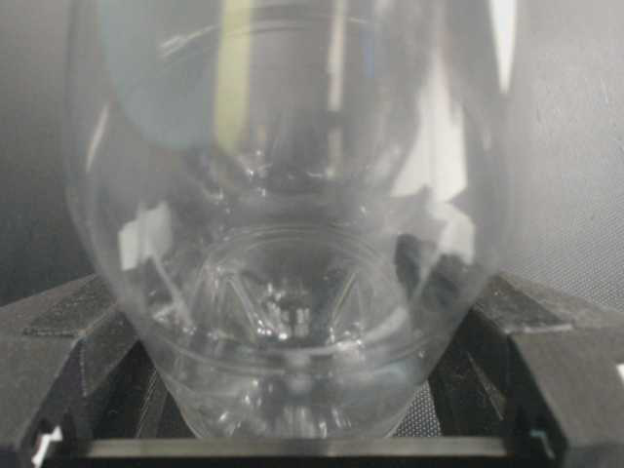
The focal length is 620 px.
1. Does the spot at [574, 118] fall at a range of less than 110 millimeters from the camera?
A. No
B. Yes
A
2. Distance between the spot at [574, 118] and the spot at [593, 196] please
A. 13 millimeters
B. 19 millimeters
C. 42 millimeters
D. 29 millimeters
C
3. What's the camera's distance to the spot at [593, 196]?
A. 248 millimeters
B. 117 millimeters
A
